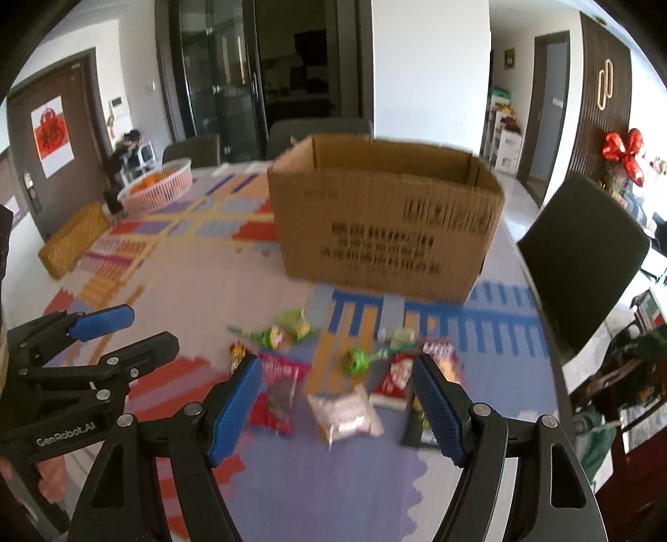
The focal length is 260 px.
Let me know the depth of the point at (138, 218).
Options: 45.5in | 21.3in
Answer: 21.3in
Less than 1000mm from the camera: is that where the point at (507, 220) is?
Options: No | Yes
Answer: No
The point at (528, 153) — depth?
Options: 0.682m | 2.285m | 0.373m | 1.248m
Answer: 2.285m
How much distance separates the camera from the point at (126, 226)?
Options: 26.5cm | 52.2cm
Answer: 52.2cm
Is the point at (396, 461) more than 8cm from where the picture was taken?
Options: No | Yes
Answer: Yes
